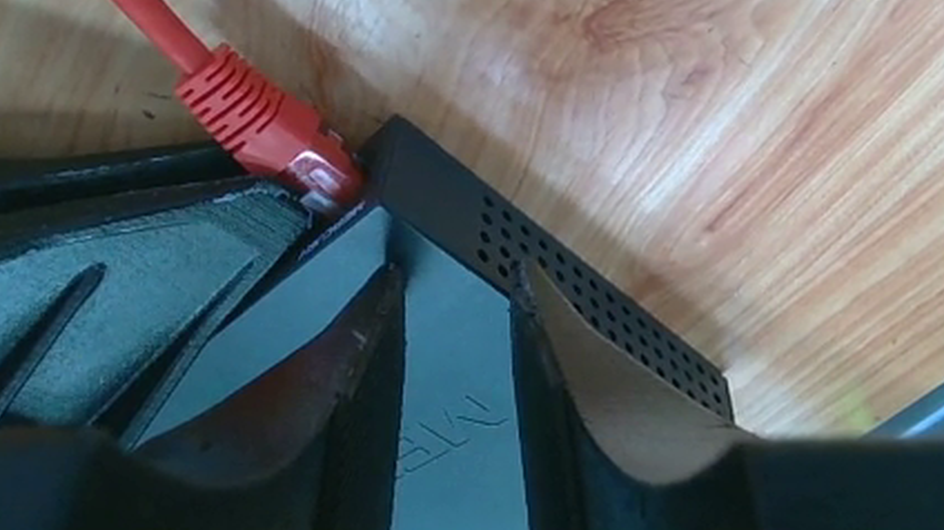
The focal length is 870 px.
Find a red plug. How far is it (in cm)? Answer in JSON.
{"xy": [274, 132], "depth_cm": 14.2}
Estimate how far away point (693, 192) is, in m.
0.165
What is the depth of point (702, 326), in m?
0.187
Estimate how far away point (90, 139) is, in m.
0.169
